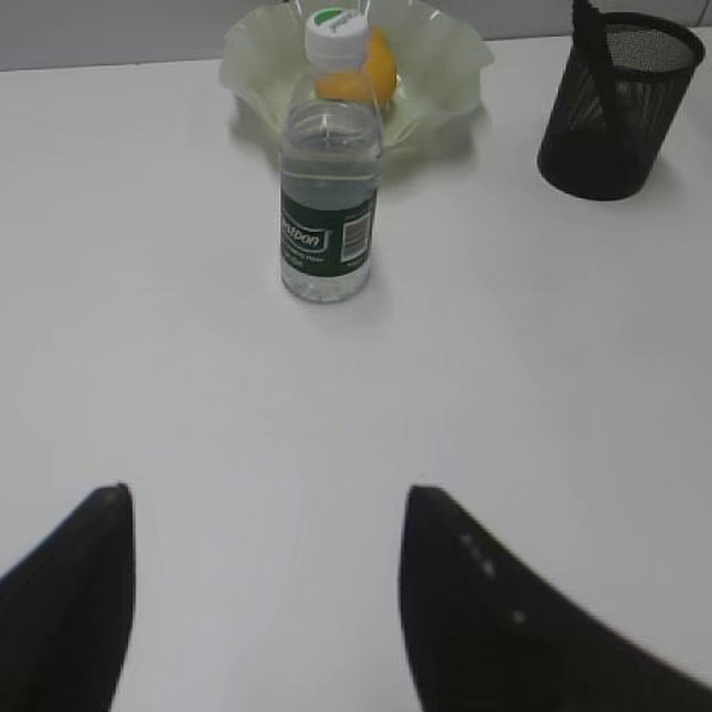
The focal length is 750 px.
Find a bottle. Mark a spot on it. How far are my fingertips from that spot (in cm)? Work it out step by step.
Where the fingertips would meet: pixel (265, 561), depth ≈ 12.0 cm
Bottle: pixel (331, 133), depth ≈ 40.1 cm
Ahead = object depth − fingertip depth = 40.1 − 12.0 = 28.1 cm
Right of the fingertips ≈ 4.2 cm
Down from the fingertips ≈ -14.6 cm
Total distance = √(ahead² + right² + down²) = √(28.1² + 4.2² + (-14.6)²) = 31.9 cm
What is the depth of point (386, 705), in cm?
32.2
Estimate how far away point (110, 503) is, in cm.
10.9
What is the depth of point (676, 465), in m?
0.398
